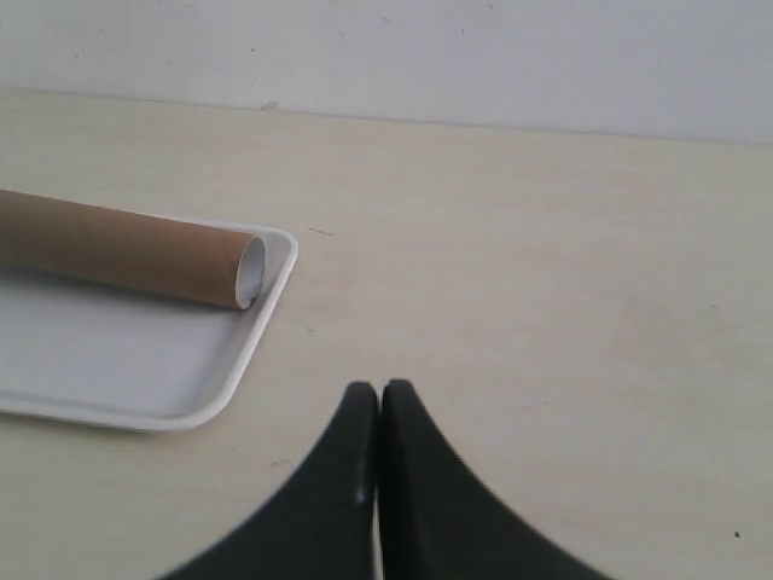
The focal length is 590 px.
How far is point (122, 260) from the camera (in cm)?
38.5
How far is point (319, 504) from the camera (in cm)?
7.4
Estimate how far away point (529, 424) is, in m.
0.331
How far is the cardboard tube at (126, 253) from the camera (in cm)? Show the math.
Actual span ≈ 4.9 cm
Edges: (121, 286), (134, 214)
Span in pixels = sqrt((134 - 121)^2 + (286 - 214)^2) = 73 px
Depth = focal length * actual span / span in pixels = 590 * 4.9 / 73 = 39.6 cm
